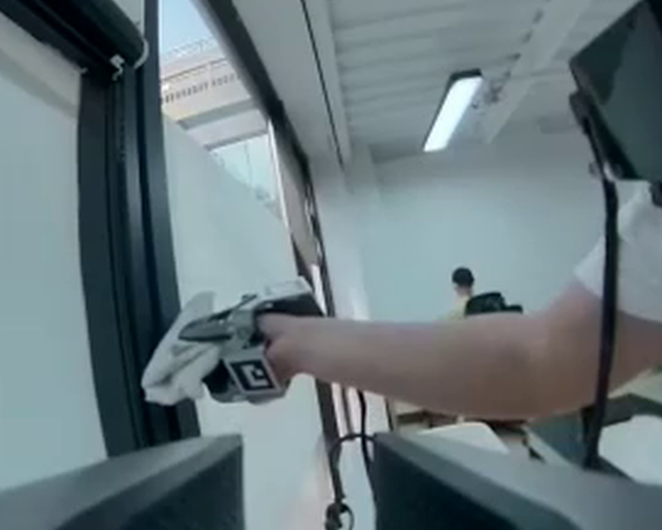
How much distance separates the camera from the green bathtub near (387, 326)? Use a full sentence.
I can't answer that: there isn't a green bathtub in the photo.
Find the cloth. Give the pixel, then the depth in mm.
(181, 352), 385 millimeters
